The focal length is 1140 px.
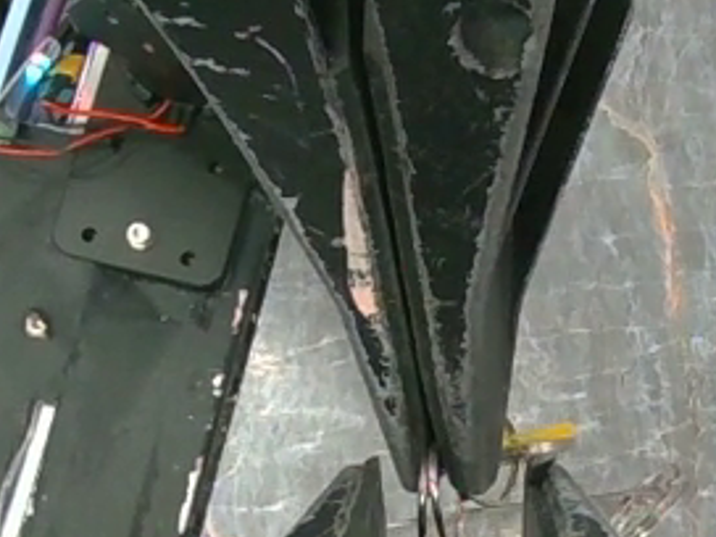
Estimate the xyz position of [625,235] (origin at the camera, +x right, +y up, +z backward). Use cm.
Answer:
(11.3, 1.3, -47.3)

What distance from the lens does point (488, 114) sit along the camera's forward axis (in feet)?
0.383

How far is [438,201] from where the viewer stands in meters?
0.126

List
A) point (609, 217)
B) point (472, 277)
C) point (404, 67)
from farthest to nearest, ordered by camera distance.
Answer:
point (609, 217) > point (472, 277) > point (404, 67)

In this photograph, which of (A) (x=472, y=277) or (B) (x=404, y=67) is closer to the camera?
(B) (x=404, y=67)

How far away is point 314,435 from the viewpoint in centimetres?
45.1

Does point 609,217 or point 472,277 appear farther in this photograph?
point 609,217

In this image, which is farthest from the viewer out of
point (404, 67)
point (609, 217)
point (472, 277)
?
point (609, 217)

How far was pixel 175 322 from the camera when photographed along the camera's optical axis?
1.511 feet

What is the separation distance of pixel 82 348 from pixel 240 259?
0.233 feet

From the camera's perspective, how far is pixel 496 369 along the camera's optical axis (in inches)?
6.18

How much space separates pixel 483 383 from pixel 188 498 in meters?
0.312

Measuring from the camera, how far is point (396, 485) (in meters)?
0.430

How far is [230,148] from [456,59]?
0.366 meters

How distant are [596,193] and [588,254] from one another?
2.7cm

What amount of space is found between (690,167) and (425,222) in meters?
0.379

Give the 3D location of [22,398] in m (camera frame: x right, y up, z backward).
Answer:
(-0.128, -0.051, -0.452)

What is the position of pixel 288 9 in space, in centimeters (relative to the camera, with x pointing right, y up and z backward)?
(-0.6, 2.4, -11.1)

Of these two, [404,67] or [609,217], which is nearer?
[404,67]

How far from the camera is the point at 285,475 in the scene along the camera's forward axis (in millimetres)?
447

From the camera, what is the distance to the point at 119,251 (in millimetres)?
460

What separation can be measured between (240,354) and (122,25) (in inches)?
5.17

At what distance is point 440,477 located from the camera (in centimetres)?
16.2
